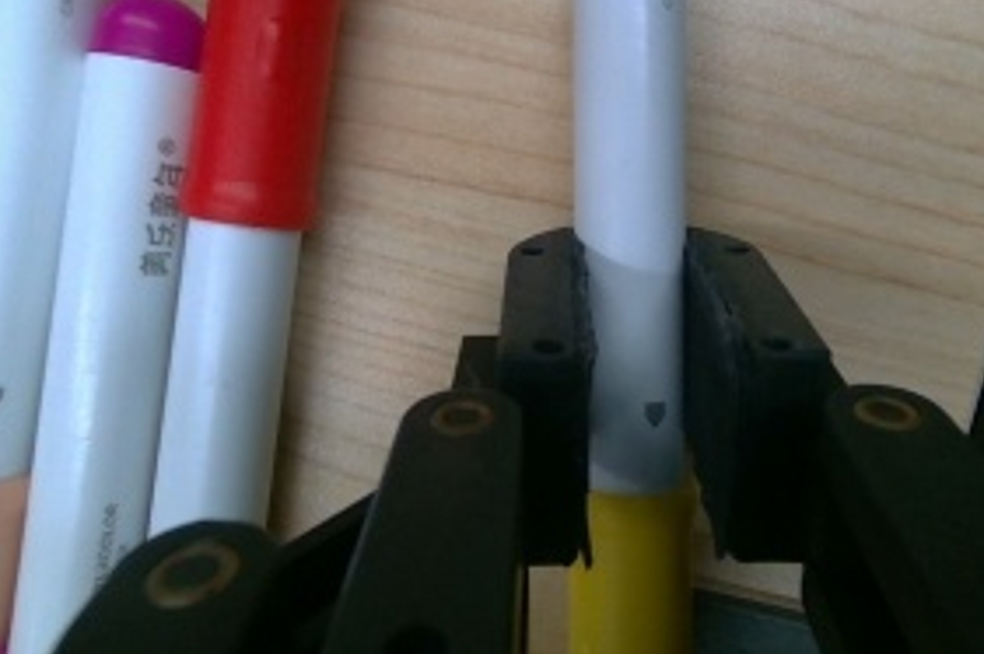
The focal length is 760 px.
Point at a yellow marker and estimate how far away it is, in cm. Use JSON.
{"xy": [628, 596], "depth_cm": 8.3}
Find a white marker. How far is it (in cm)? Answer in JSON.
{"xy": [124, 225], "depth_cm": 9.7}
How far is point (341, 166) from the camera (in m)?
0.111
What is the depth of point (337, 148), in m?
0.111
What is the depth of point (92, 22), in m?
0.100
